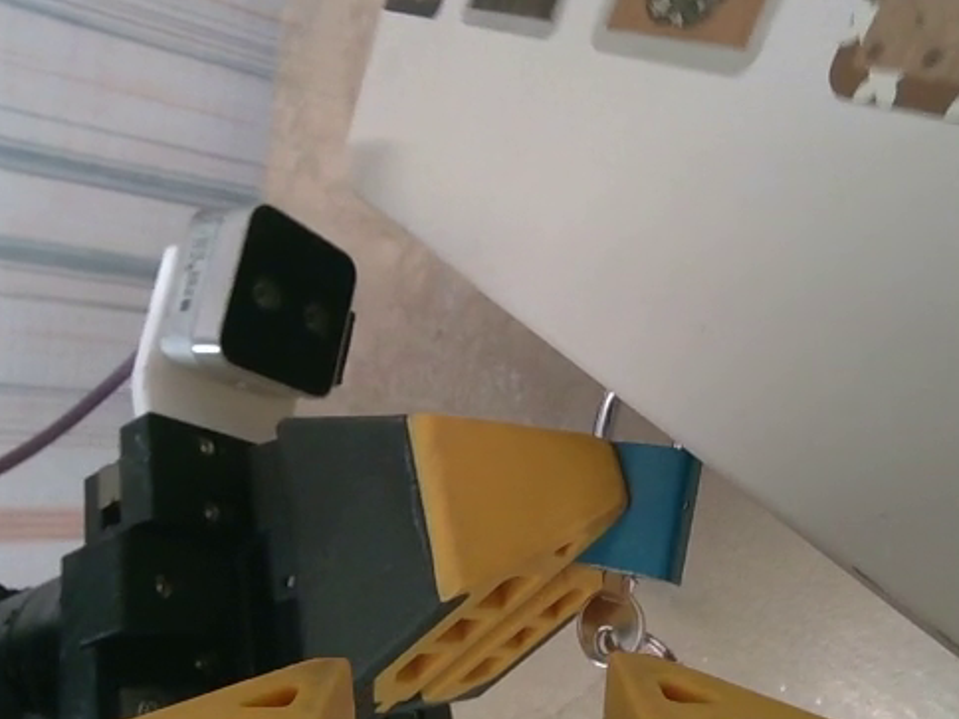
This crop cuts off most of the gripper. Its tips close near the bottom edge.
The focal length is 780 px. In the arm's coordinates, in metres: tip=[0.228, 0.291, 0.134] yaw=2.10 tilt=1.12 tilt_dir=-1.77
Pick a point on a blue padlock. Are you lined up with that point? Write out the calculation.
Blue padlock: at (644, 545)
Spot straight below the gripper: (654, 673)
Offset right in the picture ≈ -0.021 m
Offset up in the picture ≈ 0.018 m
Picture right, in the arm's axes = (cos(yaw), sin(yaw)) = (cos(2.10), sin(2.10)) = (-0.505, 0.863)
Picture up, in the arm's axes = (-sin(yaw), cos(yaw)) = (-0.863, -0.505)
Move = offset right × picture right + offset up × picture up = -0.021 × (-0.505, 0.863) + 0.018 × (-0.863, -0.505) = (-0.005, -0.027) m
Goal = tip + move = (0.228, 0.291) + (-0.005, -0.027) = (0.223, 0.264) m
Distance to move = √((-0.005)² + (-0.027)²) = 0.027 m
Lined up (within 0.02 m)? 0.027 ≥ 0.02, so no
